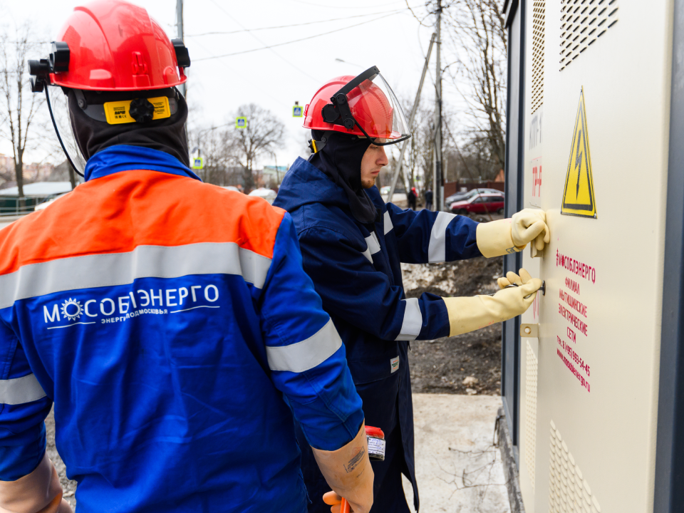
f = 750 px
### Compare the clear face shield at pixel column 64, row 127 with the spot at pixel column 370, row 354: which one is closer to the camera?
the clear face shield at pixel column 64, row 127

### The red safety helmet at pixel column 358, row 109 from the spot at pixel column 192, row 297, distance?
approx. 0.98m

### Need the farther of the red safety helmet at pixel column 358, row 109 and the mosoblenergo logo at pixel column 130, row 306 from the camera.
the red safety helmet

